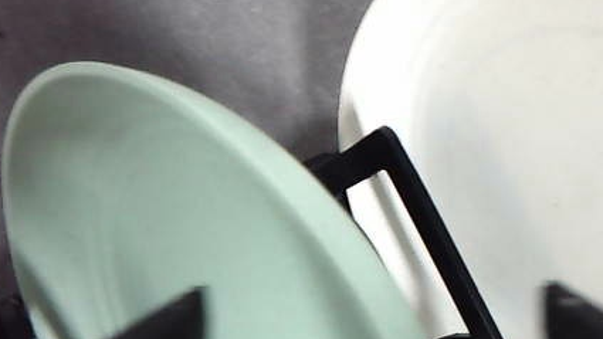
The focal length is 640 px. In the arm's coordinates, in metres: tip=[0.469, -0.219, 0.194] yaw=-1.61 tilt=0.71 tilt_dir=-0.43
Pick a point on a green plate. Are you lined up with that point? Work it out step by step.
Green plate: at (145, 195)
Spot straight below the gripper: (375, 305)
Offset right in the picture ≈ -0.048 m
Offset up in the picture ≈ 0.032 m
Picture right, in the arm's axes = (cos(yaw), sin(yaw)) = (cos(-1.61), sin(-1.61)) = (-0.039, -0.999)
Picture up, in the arm's axes = (-sin(yaw), cos(yaw)) = (0.999, -0.039)
Move = offset right * picture right + offset up * picture up = -0.048 * (-0.039, -0.999) + 0.032 * (0.999, -0.039) = (0.034, 0.047) m
New position = tip + move = (0.469, -0.219) + (0.034, 0.047) = (0.503, -0.172) m
Length of the move = sqrt(0.034^2 + 0.047^2) = 0.058 m
Lined up (within 0.02 m)? 0.058 >= 0.02, so no
